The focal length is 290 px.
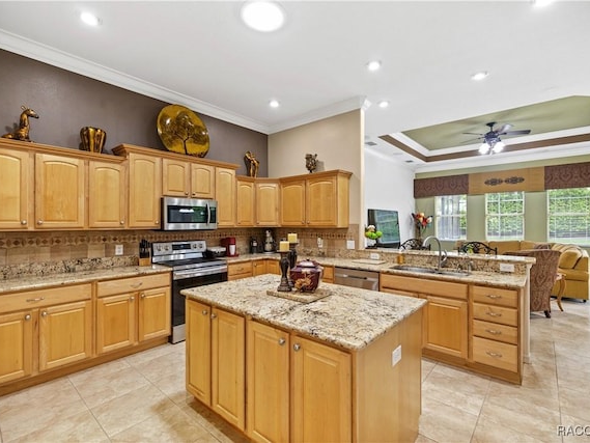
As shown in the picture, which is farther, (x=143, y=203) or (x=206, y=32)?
(x=143, y=203)

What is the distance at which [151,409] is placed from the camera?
2.25 metres

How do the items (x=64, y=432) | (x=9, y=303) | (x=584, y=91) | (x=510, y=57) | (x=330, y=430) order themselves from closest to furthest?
1. (x=330, y=430)
2. (x=64, y=432)
3. (x=9, y=303)
4. (x=510, y=57)
5. (x=584, y=91)

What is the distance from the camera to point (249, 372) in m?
1.74

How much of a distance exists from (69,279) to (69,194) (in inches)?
32.6

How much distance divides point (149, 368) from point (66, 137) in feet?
8.39

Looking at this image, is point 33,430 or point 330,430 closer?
point 330,430

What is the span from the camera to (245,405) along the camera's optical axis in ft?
5.82

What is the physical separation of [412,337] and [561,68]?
11.4 feet

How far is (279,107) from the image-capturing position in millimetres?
4347

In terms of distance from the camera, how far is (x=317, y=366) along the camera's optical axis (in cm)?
140

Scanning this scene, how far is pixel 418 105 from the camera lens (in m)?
4.18

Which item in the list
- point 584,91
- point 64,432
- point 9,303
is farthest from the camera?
point 584,91

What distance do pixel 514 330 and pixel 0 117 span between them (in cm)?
509

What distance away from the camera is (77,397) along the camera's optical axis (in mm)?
2418

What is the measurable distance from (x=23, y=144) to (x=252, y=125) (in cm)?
308

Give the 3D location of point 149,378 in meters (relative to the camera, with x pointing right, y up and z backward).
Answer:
(-1.34, -1.45, -2.70)

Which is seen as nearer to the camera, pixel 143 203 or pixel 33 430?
pixel 33 430

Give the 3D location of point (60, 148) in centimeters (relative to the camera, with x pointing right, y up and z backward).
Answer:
(-224, 69, -281)

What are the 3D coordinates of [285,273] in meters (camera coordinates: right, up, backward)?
(-0.07, -0.39, -2.14)

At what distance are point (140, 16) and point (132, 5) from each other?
12cm

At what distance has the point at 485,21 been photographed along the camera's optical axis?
239 centimetres

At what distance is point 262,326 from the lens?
1.67 metres
